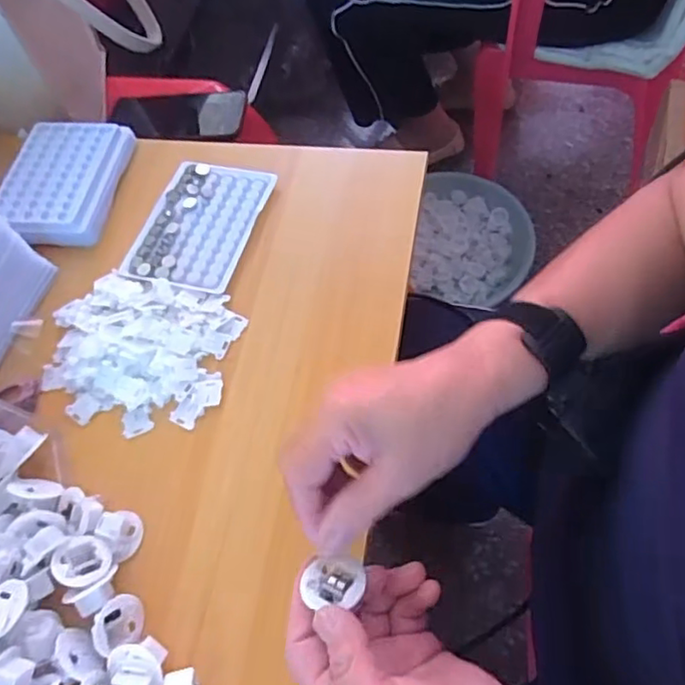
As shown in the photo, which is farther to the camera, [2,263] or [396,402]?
[2,263]

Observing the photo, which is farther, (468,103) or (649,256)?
(468,103)

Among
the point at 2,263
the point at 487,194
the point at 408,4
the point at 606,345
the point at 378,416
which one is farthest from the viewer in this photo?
the point at 487,194

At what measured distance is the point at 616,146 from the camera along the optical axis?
1.193 meters

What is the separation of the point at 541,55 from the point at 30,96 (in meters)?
0.681

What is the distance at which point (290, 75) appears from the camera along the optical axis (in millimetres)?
1327

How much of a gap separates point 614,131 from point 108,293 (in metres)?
1.098

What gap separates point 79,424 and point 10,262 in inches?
5.39

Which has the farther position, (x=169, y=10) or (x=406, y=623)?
(x=169, y=10)

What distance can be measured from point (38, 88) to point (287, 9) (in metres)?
0.830

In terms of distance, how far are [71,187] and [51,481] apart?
258 millimetres

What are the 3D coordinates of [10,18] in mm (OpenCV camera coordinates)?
(-291, -287, 545)

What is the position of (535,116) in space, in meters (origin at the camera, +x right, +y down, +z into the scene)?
(0.430, -0.505, 1.283)

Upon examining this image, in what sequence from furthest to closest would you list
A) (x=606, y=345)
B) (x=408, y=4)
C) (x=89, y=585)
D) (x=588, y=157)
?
(x=588, y=157)
(x=408, y=4)
(x=89, y=585)
(x=606, y=345)

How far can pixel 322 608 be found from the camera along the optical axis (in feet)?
1.025

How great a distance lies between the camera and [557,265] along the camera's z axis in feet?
1.230

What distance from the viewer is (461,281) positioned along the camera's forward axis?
1.069 m

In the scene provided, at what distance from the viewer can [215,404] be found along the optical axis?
45.8 centimetres

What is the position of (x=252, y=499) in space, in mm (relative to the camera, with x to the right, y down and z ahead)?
(-60, 105, 434)

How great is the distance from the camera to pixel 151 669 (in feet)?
1.216

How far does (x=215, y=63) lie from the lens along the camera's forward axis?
1.453 metres

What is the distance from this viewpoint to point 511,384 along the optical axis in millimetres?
332

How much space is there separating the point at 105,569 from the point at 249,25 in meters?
1.288
